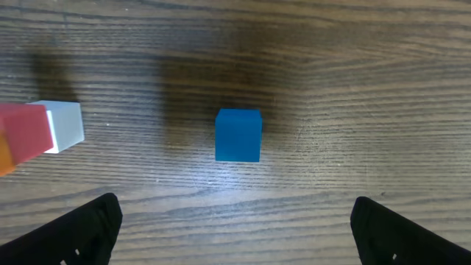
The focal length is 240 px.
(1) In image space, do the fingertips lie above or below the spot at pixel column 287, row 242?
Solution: above
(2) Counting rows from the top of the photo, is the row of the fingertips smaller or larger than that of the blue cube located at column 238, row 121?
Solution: larger
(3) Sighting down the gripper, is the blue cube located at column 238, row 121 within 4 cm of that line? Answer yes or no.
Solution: yes
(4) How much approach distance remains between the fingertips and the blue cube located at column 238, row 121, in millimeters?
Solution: 47
